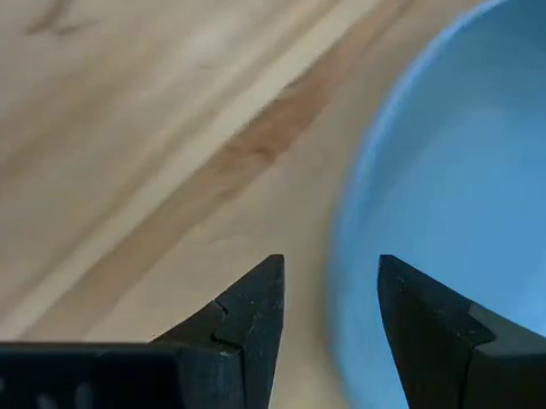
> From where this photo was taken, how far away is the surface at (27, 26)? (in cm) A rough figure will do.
10cm
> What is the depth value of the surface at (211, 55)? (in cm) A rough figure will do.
12cm
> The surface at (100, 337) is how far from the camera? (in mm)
121mm
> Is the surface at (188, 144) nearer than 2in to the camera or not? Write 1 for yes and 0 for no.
0
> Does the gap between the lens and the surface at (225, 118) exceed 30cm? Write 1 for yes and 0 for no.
0
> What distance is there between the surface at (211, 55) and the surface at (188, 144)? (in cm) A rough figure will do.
3cm
